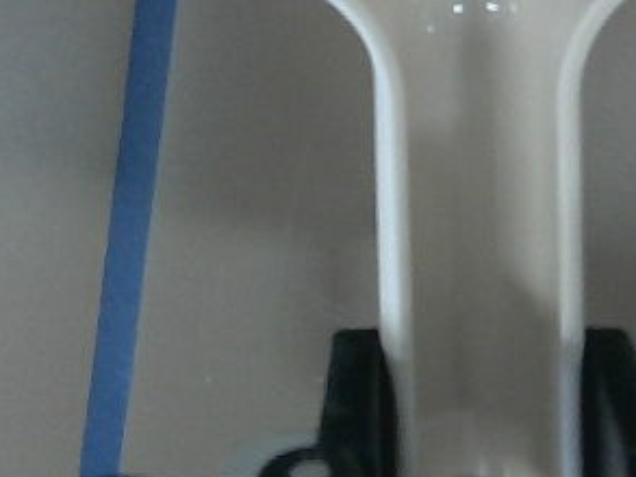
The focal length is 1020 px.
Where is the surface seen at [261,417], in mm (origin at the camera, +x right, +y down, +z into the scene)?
(-14, 44, 261)

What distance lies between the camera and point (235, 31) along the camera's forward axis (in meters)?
0.24

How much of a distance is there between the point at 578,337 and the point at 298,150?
0.11 meters

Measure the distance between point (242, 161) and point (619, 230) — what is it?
9.3 centimetres

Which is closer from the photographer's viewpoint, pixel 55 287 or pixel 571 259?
pixel 571 259

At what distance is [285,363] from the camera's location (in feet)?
0.84

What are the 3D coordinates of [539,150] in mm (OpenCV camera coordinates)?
(33, -13, 148)

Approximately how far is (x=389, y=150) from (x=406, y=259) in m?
0.02

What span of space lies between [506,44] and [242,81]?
10.6 centimetres

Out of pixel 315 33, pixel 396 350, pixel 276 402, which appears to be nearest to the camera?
pixel 396 350

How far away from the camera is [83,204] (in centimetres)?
25.4

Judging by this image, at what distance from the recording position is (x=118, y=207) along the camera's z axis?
253mm

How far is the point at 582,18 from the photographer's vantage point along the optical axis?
0.14m

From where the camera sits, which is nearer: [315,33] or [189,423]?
[315,33]

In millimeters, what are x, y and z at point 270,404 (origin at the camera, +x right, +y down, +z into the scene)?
(-12, 41, 260)

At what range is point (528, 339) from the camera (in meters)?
0.15

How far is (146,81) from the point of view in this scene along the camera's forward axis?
246 millimetres

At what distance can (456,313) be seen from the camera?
15.2cm

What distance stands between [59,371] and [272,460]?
16.0 cm

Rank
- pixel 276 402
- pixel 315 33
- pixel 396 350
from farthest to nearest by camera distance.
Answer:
pixel 276 402, pixel 315 33, pixel 396 350

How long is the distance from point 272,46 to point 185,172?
3.7 centimetres

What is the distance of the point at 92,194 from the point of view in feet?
0.83

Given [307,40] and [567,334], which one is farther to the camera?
[307,40]
